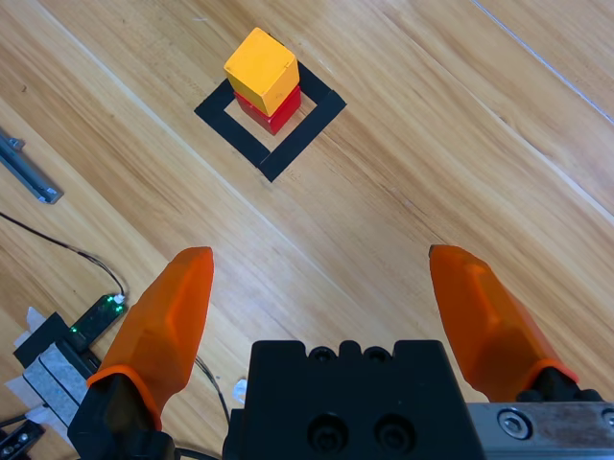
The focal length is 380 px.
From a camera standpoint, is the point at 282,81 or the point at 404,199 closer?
the point at 282,81

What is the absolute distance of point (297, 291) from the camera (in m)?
0.35

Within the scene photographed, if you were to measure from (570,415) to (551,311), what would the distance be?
31.6 cm

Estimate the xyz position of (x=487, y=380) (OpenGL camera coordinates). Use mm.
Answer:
(52, -41, -108)

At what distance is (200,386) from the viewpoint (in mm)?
344

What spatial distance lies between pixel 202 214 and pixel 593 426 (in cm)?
32.3

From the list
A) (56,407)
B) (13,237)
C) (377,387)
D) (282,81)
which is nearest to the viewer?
(377,387)

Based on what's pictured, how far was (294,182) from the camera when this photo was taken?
350 millimetres

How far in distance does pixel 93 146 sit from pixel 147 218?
88mm

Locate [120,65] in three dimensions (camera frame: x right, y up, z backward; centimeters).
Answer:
(-17.9, 16.6, -35.8)

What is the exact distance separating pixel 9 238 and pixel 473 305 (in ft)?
1.35

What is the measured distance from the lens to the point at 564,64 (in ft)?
1.14

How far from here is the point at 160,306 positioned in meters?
0.10

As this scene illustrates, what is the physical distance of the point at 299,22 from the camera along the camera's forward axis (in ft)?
1.17

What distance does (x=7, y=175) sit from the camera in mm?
356

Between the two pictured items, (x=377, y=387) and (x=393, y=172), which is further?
(x=393, y=172)

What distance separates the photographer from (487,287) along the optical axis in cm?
11.1

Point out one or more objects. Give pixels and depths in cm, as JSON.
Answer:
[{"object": "small circuit board", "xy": [92, 320], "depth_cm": 33.6}]
